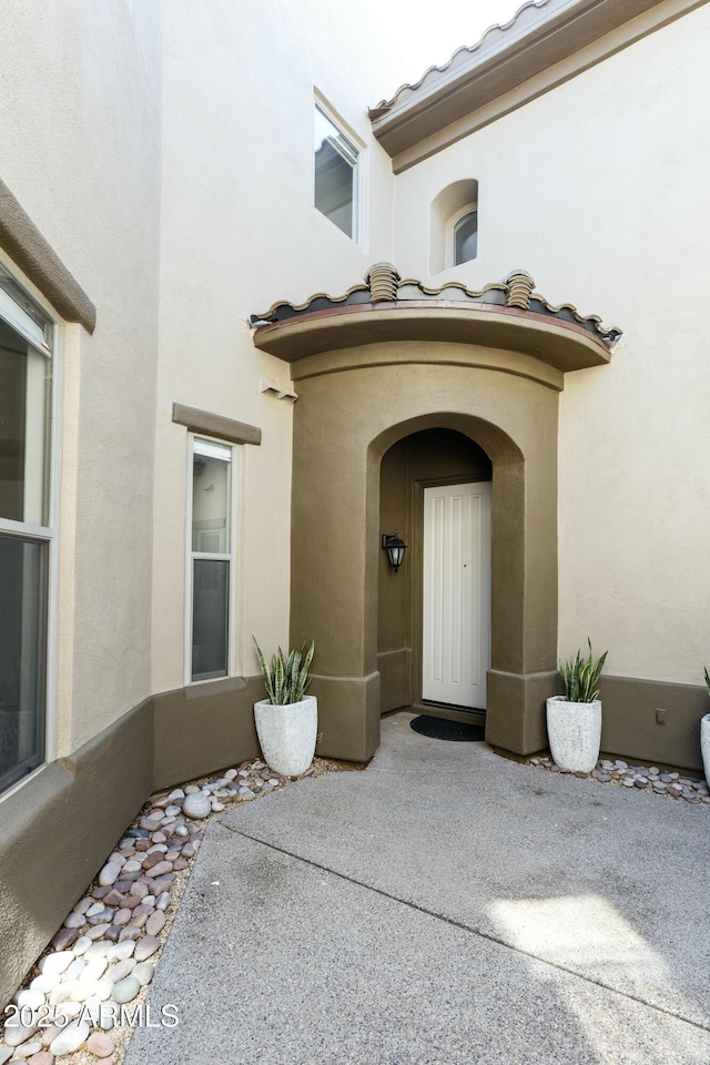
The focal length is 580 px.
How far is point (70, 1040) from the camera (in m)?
2.01
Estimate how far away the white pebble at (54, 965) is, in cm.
235.7
